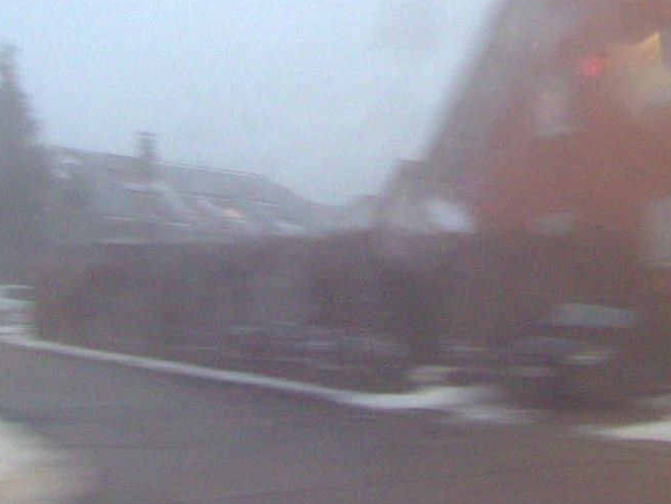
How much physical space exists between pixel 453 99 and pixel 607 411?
12421 millimetres

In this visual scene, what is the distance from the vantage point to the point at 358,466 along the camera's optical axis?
820 cm

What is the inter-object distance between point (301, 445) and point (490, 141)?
15.4 m

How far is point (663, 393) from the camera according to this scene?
12878mm

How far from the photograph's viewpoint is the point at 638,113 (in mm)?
18631

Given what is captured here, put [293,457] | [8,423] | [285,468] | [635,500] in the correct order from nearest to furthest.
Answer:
[635,500]
[285,468]
[293,457]
[8,423]

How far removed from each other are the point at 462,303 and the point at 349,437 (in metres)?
4.81

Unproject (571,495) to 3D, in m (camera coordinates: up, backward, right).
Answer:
(-1.74, -7.44, 1.76)

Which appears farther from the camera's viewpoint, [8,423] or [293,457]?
[8,423]

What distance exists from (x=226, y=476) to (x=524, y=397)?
601 centimetres

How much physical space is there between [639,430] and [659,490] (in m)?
3.38

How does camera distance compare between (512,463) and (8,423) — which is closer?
(512,463)

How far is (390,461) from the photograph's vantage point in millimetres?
8350

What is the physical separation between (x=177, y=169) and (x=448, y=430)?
38.9 ft

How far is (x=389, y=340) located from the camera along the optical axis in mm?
13919

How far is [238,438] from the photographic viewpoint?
9177 millimetres

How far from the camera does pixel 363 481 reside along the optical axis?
7.58 meters

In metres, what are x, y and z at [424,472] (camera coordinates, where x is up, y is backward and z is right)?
(-1.70, -7.97, 0.71)

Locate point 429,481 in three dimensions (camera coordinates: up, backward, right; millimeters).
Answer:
(-1682, -7582, 710)

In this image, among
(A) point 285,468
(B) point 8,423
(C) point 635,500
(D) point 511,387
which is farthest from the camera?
(D) point 511,387

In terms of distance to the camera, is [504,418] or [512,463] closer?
[512,463]

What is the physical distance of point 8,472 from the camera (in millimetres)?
7094

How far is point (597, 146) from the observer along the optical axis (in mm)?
19681
